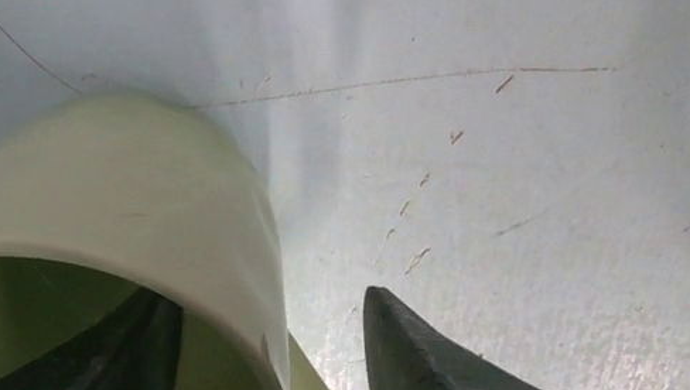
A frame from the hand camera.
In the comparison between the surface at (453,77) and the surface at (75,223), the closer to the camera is the surface at (75,223).
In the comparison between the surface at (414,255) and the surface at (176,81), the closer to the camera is the surface at (176,81).
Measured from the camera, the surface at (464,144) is 184mm away.
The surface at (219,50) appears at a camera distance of 163mm.
